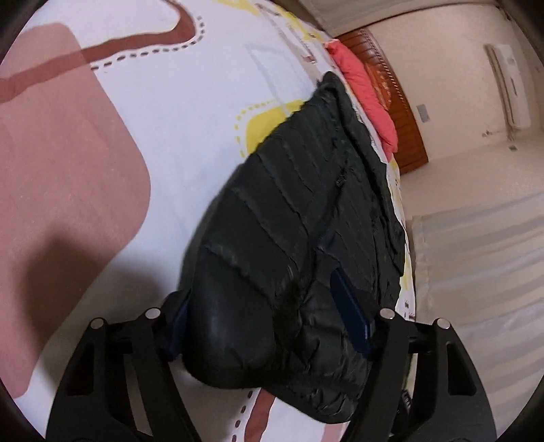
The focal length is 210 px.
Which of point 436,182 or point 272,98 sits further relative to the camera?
point 436,182

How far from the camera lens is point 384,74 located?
1.178 metres

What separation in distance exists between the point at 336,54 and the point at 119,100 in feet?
4.302

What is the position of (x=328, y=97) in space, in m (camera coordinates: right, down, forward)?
(0.088, -0.190, 0.275)

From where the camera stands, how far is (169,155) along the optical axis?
0.105 metres

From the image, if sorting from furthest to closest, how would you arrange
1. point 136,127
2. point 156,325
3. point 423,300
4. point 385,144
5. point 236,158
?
point 385,144, point 423,300, point 236,158, point 136,127, point 156,325

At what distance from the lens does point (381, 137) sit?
1119mm

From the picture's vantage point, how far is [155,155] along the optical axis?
9.8 centimetres

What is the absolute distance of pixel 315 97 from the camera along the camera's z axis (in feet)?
0.864

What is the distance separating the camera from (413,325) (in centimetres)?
6.2

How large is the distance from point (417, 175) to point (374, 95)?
0.862 metres

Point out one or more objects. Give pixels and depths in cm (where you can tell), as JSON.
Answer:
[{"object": "wall air conditioner", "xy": [510, 88]}, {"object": "carved wooden headboard", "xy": [401, 112], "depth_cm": 131.7}, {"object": "bed", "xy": [163, 112], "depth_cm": 10.3}]

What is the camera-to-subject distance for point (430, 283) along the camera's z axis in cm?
76.1

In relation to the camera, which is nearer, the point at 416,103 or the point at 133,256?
the point at 133,256

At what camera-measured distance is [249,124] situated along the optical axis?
169mm

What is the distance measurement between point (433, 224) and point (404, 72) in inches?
48.45

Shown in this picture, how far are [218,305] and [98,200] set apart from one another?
7.3 centimetres

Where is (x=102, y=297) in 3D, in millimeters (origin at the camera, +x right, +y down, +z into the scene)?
(-72, 33, 62)
